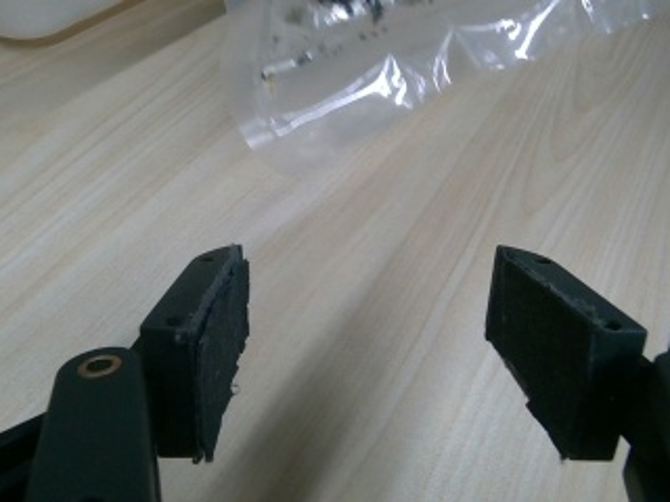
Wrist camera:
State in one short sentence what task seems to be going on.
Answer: An open gripper seems to be positioned over a table, possibly about to pick something up, though nothing is between its jaws.
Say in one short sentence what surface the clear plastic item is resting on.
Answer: The clear plastic item is resting on a light wood-grain surface.
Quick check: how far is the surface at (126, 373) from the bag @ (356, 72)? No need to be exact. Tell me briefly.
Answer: Estimated: 19 cm.
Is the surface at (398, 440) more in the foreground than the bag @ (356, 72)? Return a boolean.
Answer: True
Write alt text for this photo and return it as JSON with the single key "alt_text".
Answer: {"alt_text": "Two dark gripper jaws held open above a pale wood-grain surface, with a shiny clear plastic bag near the top."}
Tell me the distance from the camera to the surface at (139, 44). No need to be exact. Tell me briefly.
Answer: Close to 20 cm.
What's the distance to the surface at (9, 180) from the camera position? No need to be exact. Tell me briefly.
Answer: Maybe 16 cm.
